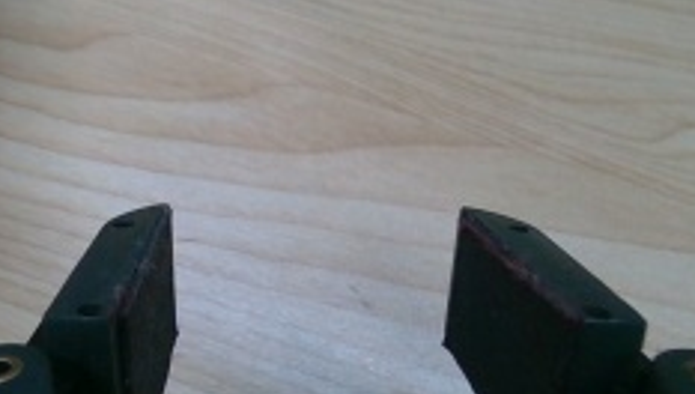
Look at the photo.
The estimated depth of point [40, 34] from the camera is 18 cm.
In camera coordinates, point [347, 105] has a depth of 17 cm.
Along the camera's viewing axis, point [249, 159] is 16 cm out.
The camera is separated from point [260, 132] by 16 cm.
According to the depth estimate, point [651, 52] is 19 cm from the camera.
